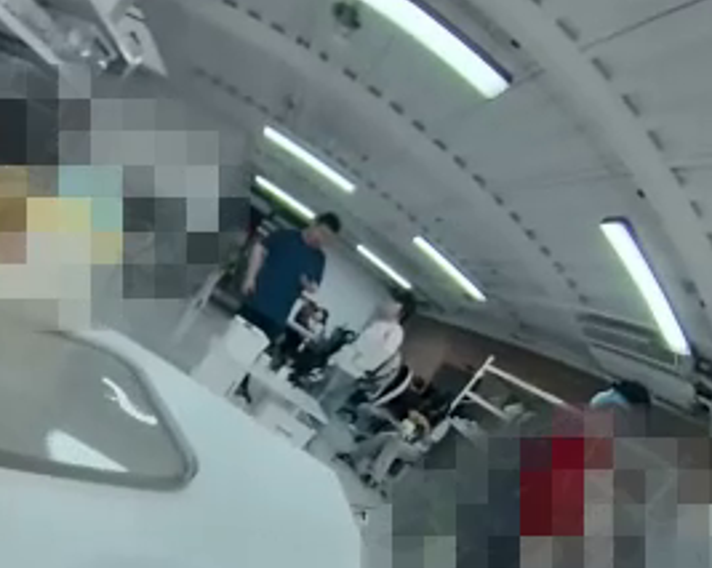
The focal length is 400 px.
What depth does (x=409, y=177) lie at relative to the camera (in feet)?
15.487

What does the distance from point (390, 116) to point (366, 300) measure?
2.319m

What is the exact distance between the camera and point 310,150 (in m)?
5.117

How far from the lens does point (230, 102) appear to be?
16.668ft

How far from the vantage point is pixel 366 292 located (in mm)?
5522

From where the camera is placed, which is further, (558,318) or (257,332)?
(558,318)

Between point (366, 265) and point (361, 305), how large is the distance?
53.3 centimetres

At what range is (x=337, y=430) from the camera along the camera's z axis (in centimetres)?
418.1

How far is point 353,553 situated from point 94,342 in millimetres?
392

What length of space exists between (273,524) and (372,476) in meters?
3.695

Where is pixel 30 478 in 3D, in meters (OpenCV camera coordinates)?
(-0.187, 0.102, 0.164)

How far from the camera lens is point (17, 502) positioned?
0.464ft

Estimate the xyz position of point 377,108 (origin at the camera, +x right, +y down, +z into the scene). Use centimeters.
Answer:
(23.8, -159.1, 394.1)

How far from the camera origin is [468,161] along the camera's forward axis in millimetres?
3873

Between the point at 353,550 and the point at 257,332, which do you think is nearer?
the point at 353,550

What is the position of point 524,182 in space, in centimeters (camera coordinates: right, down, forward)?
(136.9, -86.1, 359.0)

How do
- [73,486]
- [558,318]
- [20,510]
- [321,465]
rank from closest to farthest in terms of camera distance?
[20,510] → [73,486] → [321,465] → [558,318]

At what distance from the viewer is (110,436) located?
26.1cm

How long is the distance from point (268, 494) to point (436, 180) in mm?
4367

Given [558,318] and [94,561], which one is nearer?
[94,561]

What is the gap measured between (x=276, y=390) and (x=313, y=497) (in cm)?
244.4

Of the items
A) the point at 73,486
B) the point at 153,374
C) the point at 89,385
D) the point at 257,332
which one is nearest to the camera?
the point at 73,486

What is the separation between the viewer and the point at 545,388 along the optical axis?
4.639 m
